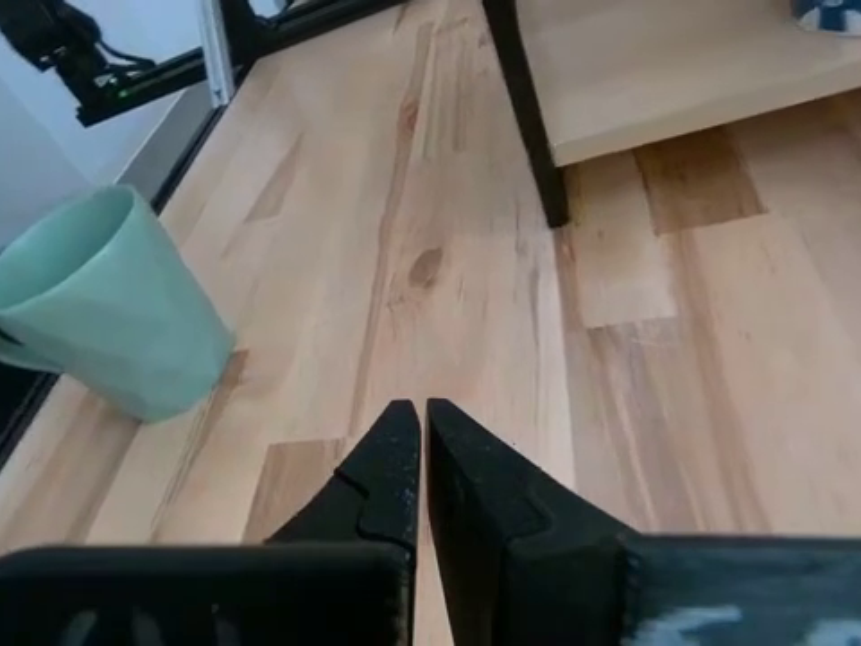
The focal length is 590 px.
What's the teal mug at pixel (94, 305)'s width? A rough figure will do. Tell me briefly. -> About 10 cm.
